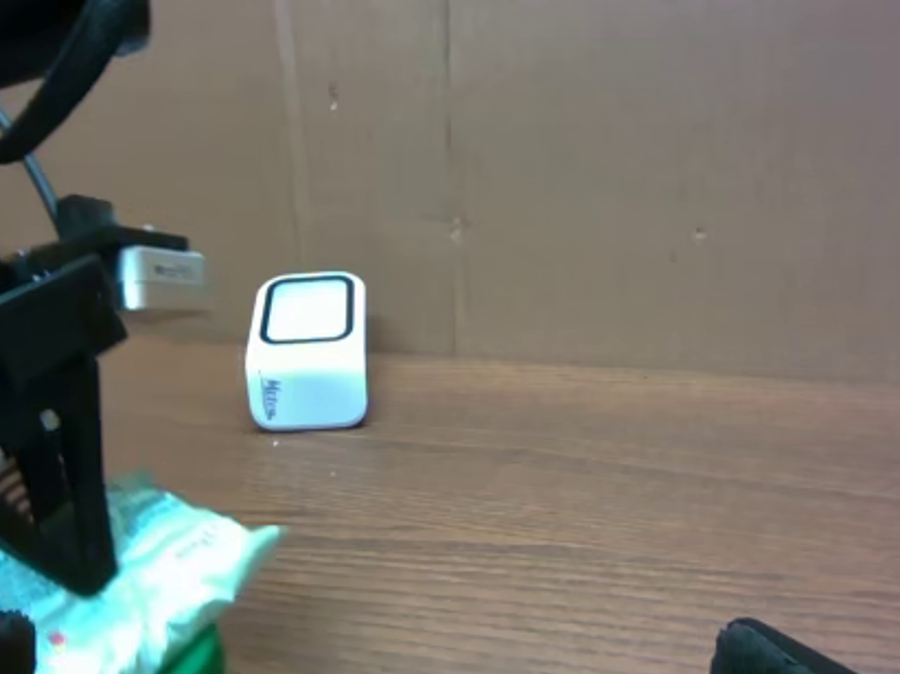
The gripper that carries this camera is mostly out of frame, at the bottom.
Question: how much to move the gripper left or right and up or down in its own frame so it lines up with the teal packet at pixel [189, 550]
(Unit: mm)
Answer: Left 65 mm, down 81 mm

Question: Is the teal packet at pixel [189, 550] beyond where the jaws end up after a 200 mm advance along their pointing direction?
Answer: No

